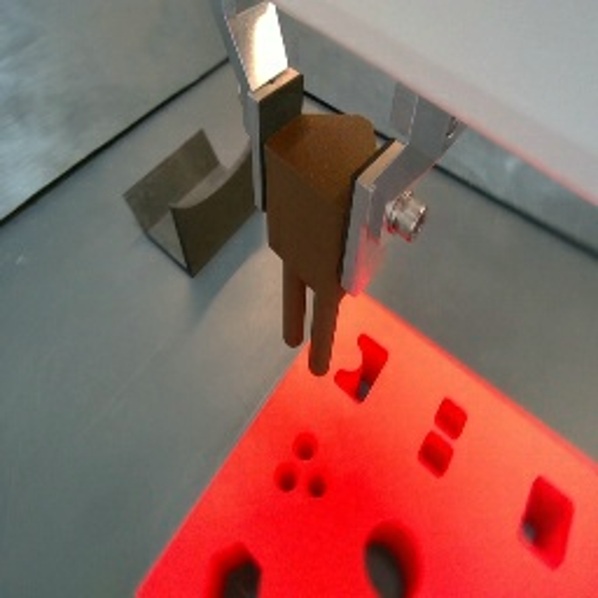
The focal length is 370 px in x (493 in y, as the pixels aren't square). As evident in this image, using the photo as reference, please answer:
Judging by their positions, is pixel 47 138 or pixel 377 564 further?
pixel 47 138

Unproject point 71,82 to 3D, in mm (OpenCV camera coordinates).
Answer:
(-288, -214, 472)

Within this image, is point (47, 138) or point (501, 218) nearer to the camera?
point (501, 218)

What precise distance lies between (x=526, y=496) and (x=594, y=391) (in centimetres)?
14.9

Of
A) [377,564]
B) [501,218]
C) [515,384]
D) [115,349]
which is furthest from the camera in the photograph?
[501,218]

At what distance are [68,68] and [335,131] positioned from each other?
0.483 meters

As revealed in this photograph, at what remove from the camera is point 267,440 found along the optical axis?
257 millimetres

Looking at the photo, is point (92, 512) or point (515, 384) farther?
point (515, 384)

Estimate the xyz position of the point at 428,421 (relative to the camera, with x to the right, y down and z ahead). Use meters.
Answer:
(0.097, 0.064, 0.259)

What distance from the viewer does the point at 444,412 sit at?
0.272 meters

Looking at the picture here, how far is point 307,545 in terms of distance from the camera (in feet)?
0.737

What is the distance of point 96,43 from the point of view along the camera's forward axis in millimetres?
486

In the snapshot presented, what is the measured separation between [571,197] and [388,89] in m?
0.232

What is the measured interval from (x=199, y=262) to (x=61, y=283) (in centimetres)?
15.3

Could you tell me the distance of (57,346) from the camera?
35.7 cm

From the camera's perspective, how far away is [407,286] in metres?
0.381

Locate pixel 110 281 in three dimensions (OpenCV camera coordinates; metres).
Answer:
(-0.196, -0.016, 0.395)

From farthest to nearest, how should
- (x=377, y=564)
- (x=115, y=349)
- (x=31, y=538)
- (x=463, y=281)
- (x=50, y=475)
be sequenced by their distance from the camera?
(x=463, y=281) → (x=115, y=349) → (x=50, y=475) → (x=31, y=538) → (x=377, y=564)

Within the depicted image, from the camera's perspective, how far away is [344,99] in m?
0.519

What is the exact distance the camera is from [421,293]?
376 mm

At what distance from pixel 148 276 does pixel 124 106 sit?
240mm

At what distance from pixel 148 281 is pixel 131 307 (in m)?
0.028

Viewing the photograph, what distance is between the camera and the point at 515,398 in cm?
31.9
